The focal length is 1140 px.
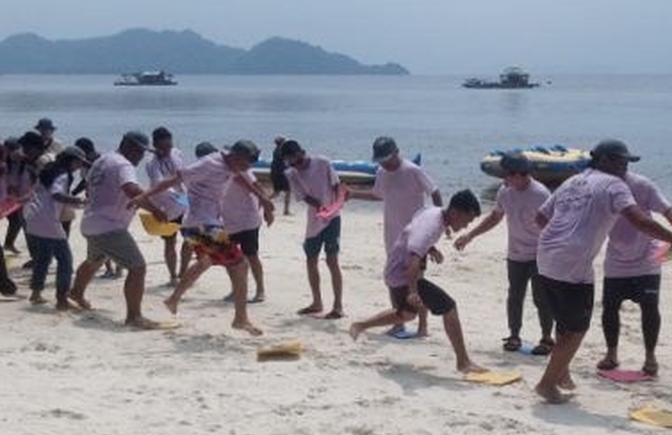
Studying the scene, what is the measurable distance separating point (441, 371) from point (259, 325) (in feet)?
7.71

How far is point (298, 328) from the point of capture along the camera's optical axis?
32.3 feet

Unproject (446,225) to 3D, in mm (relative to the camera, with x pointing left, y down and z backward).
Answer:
(-762, 55, -7863)

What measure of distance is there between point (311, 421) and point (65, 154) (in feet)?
14.6

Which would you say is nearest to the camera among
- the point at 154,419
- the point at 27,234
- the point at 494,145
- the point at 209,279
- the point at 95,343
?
the point at 154,419

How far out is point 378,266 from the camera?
1455 centimetres

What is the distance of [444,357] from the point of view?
8620 millimetres

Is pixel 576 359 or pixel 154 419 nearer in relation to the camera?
pixel 154 419

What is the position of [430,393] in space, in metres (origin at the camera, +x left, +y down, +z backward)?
(-0.61, 1.14, -7.42)

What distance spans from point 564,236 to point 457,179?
30126 millimetres

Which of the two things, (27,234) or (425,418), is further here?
(27,234)

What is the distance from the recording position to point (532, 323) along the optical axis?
1049cm

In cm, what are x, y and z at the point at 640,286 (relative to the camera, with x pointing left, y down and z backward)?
(-222, 50, -819)

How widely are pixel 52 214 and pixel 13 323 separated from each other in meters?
1.17

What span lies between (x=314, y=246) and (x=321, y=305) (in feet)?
1.92

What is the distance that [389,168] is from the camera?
9.69 meters

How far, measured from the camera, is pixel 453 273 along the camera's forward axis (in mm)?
13853

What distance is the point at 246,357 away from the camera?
8411 mm

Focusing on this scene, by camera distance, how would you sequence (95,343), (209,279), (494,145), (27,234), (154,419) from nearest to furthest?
(154,419), (95,343), (27,234), (209,279), (494,145)

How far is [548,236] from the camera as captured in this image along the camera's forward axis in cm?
740

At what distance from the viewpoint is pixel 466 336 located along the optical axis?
9.83m

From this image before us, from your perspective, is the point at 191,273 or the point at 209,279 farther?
the point at 209,279

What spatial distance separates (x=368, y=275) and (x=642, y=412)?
270 inches
